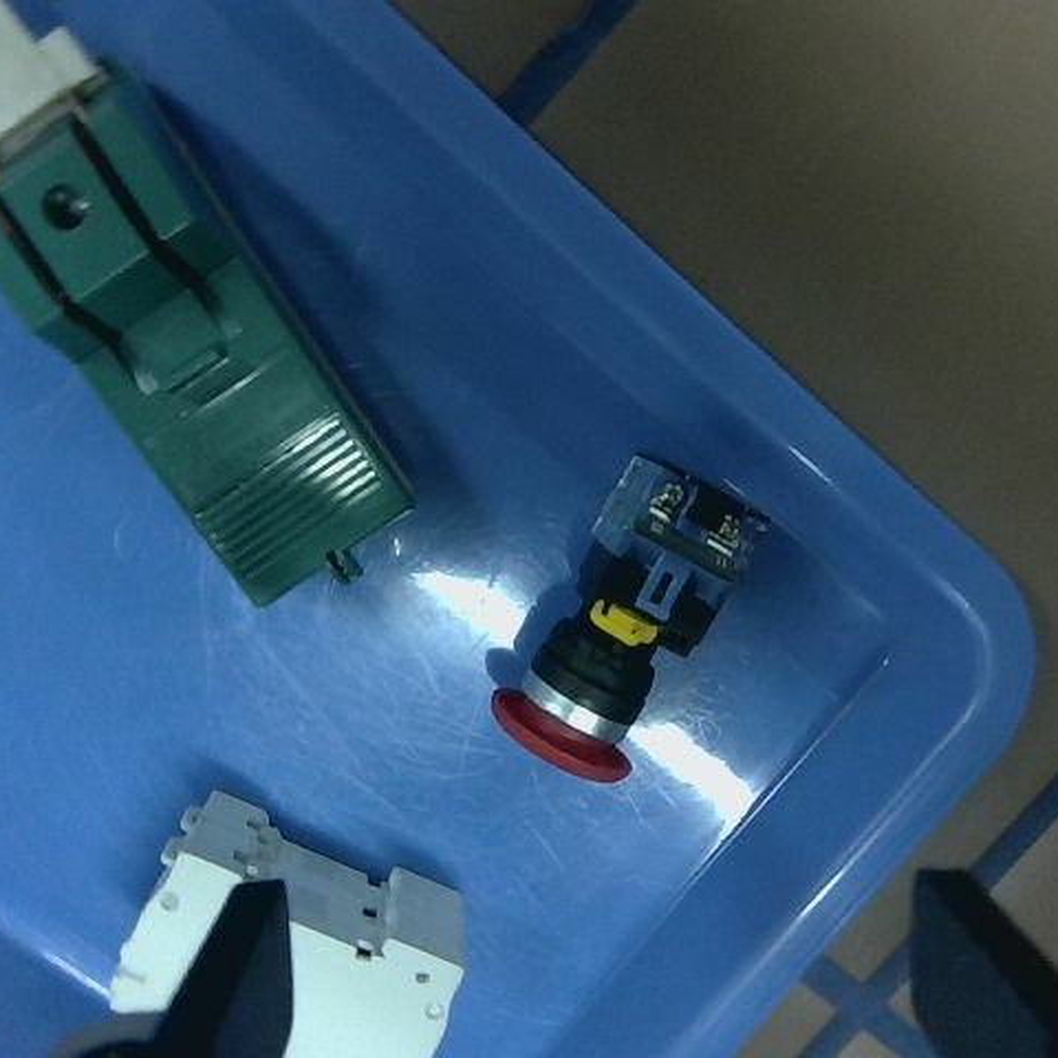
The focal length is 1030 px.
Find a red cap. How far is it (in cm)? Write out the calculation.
Location: (591, 759)
Opposite edges: (492, 702), (624, 778)
Size in pixels = sqrt((624 - 492)**2 + (778 - 702)**2) = 152 px
Actual size ~ 3.8 cm
Depth = focal length * actual size / size in pixels = 1030 * 3.8 / 152 = 25.8 cm
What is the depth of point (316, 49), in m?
0.226
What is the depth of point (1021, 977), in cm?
11.4
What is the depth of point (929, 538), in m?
0.252
